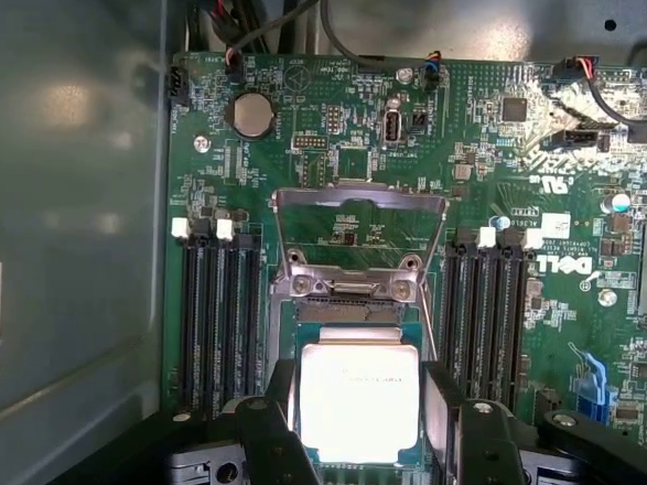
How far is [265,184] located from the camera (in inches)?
8.14

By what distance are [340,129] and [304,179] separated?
2.8cm

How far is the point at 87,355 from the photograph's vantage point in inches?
6.01

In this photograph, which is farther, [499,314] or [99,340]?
[499,314]

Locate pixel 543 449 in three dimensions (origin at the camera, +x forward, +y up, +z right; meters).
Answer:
(0.095, -0.046, 0.049)

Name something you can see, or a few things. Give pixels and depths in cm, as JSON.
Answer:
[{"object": "green motherboard", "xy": [334, 112], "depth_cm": 20.4}, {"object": "cpu cover", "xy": [357, 195], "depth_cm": 14.6}]

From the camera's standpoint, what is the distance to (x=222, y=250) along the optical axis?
20.5 cm

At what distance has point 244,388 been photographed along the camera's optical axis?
0.21 m

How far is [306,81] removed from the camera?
0.20 meters

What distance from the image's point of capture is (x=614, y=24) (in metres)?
0.21

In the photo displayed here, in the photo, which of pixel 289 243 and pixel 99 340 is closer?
pixel 99 340

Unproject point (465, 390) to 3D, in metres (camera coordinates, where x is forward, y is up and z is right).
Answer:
(0.202, -0.070, 0.067)

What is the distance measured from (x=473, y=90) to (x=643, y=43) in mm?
91

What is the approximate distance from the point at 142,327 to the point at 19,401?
0.07m

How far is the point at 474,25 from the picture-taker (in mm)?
213

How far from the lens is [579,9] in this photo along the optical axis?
0.692ft

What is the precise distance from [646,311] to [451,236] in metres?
0.10

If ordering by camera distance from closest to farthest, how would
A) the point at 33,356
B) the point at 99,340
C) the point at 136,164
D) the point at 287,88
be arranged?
the point at 33,356 → the point at 99,340 → the point at 136,164 → the point at 287,88
